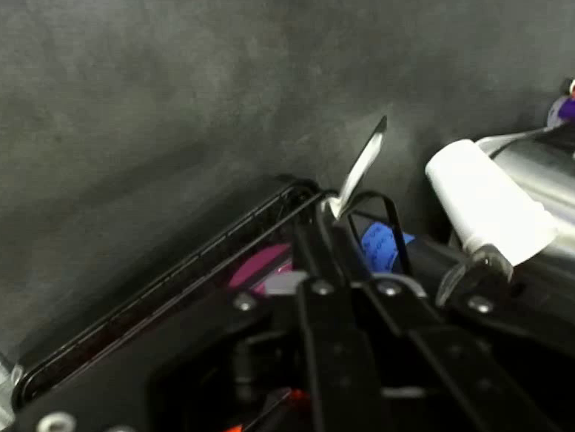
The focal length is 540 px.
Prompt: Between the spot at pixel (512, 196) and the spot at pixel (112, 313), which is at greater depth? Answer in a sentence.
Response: Between the spot at pixel (112, 313) and the spot at pixel (512, 196), the one that lies farther from the camera is the spot at pixel (512, 196).

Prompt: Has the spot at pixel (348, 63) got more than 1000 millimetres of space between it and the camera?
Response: no

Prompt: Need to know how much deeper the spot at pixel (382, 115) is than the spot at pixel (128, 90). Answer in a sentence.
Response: Measured from the camera, the spot at pixel (382, 115) sits behind the spot at pixel (128, 90) by 152 millimetres.

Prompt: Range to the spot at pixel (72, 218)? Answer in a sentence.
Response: Relative to the camera, the spot at pixel (72, 218) sits at a depth of 390 millimetres.

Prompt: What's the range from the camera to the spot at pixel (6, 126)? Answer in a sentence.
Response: The photo places the spot at pixel (6, 126) at a depth of 340 millimetres.

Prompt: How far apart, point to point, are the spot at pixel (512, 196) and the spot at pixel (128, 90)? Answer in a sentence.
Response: The Euclidean distance from the spot at pixel (512, 196) to the spot at pixel (128, 90) measures 365 millimetres.

